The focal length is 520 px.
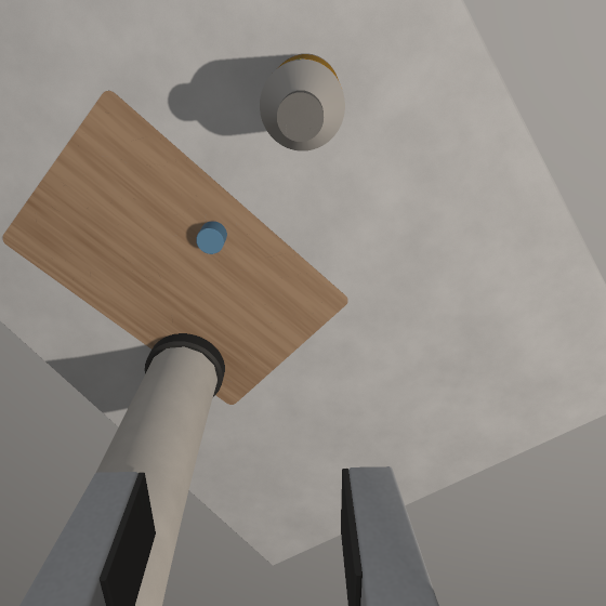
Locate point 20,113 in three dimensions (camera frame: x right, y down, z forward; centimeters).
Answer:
(-26.4, -17.7, 48.8)

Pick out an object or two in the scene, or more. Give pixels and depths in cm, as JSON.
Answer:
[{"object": "bottle", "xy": [302, 105], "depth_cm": 32.9}, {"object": "cylinder", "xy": [211, 237], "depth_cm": 51.6}]

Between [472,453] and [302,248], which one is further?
[472,453]

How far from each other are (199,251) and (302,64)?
24.4 cm

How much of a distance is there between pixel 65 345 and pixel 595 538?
1712 mm

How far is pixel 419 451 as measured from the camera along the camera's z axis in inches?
26.39

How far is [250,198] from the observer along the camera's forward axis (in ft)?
1.708

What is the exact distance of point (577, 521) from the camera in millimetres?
1597

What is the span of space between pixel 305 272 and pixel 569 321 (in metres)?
0.297

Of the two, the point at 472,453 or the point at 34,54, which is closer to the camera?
the point at 34,54

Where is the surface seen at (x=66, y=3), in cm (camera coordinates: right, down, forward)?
(-20.2, -25.5, 44.5)

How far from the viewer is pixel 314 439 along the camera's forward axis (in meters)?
0.665

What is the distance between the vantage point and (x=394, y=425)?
0.651 m

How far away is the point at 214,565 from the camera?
173.8 centimetres

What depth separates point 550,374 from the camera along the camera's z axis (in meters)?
0.610

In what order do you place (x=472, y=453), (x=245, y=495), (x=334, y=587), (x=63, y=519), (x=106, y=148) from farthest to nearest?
(x=334, y=587), (x=63, y=519), (x=245, y=495), (x=472, y=453), (x=106, y=148)

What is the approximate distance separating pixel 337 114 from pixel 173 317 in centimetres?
31.4

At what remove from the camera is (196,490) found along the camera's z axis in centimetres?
71.3
